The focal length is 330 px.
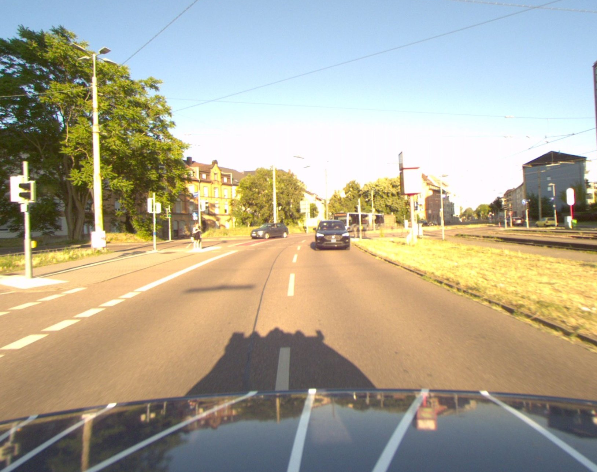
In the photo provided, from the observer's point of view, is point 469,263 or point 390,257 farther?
point 390,257

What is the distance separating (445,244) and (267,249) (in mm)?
10876

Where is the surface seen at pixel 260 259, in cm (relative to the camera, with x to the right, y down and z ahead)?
(-166, 102, 1513)

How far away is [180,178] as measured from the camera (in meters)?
34.2

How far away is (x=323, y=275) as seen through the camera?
10.4 m

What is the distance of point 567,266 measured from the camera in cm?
1046

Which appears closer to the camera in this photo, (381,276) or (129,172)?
(381,276)

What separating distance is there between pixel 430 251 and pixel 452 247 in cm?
302

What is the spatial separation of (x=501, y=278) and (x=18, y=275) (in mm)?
15824

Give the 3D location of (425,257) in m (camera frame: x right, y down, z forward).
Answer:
(5.35, 0.88, 13.81)

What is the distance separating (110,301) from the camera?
753 centimetres

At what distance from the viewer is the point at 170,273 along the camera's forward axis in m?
11.3

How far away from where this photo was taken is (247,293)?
8.11 metres

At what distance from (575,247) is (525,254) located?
5.40 meters

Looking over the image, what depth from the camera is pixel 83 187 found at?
3089 cm

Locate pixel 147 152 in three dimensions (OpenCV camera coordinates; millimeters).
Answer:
(-15114, -8380, 33907)

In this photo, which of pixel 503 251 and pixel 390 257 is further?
pixel 503 251

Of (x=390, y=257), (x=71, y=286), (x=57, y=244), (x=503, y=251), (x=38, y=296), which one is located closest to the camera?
(x=38, y=296)

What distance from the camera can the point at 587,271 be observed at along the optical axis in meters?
9.33

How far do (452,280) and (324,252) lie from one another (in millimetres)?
9587

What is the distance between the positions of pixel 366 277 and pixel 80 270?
10408mm

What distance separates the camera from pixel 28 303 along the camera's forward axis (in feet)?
25.2

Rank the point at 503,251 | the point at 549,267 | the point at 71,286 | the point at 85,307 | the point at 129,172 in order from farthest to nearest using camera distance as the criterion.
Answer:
the point at 129,172
the point at 503,251
the point at 549,267
the point at 71,286
the point at 85,307
